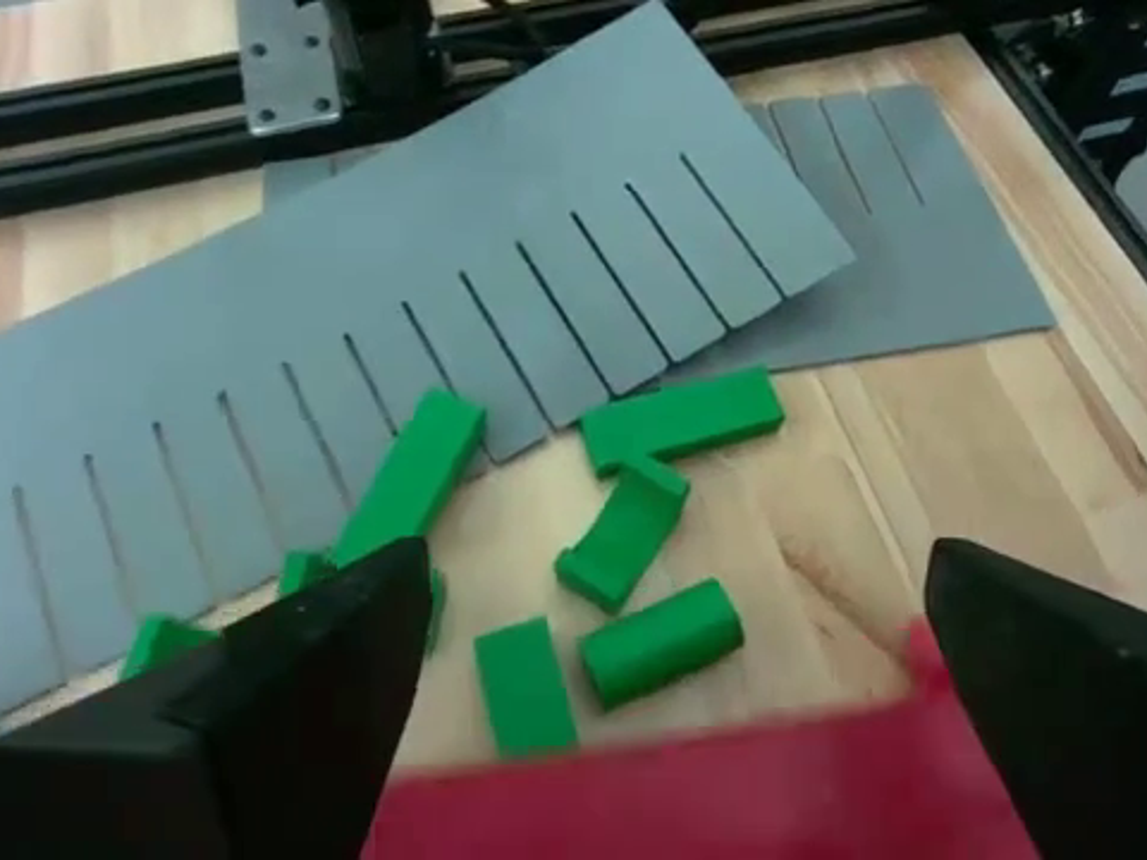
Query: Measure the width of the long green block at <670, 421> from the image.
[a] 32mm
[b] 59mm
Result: a
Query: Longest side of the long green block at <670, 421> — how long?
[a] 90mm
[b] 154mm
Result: a
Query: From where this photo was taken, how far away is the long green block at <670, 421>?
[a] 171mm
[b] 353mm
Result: b
